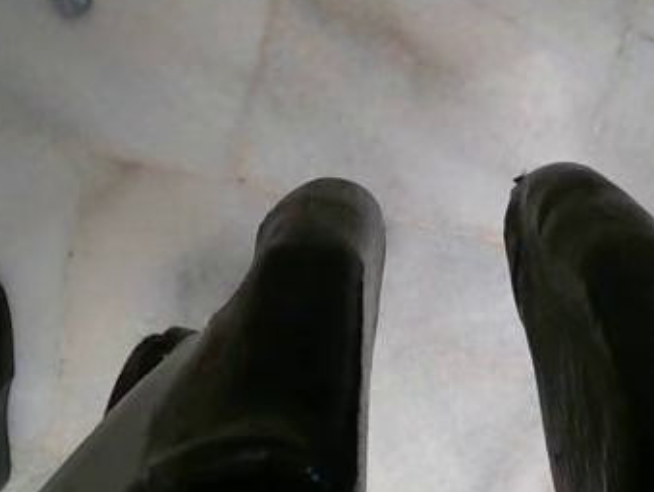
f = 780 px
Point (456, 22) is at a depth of 634 millimetres.
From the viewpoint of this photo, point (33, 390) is 670 millimetres away.
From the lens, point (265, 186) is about 648 millimetres away.
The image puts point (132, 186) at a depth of 654 millimetres.
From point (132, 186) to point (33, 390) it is 192 millimetres.
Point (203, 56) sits 646 millimetres from the camera.
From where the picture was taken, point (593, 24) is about 627 millimetres away.
